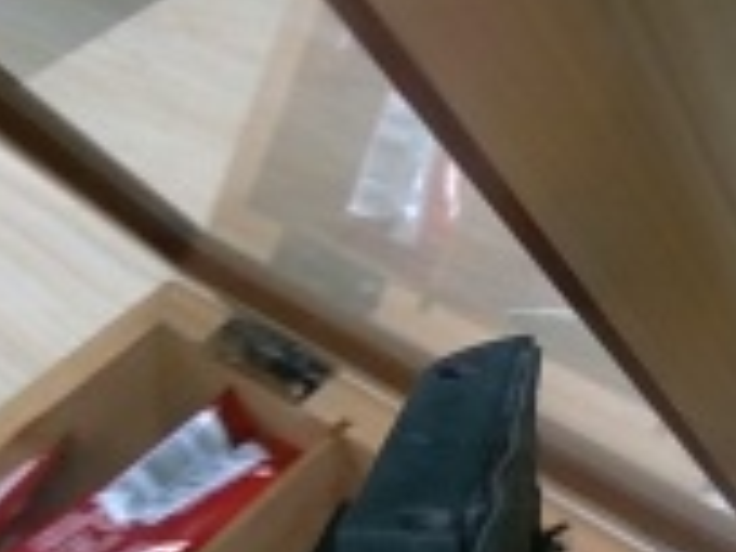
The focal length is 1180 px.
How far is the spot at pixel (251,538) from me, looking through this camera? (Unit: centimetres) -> Around 26.7 cm
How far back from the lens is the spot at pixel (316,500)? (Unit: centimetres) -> Around 27.6 cm
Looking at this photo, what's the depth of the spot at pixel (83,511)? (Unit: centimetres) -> Around 29.2 cm
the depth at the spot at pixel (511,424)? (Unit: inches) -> Around 3.4 in
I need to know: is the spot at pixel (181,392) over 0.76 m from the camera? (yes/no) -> No
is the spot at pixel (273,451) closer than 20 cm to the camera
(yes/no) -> No
